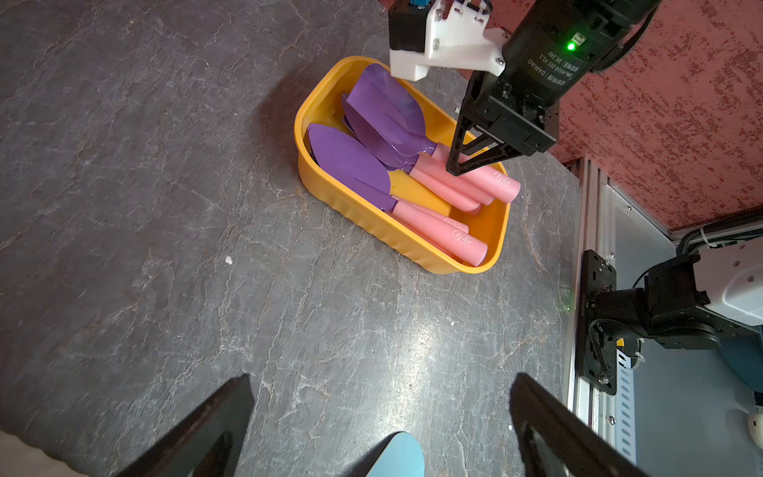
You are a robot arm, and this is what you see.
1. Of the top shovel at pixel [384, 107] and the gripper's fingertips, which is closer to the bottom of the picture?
The gripper's fingertips.
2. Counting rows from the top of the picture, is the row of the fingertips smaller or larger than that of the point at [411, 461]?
Smaller.
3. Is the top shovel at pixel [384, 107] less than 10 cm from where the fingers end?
No.
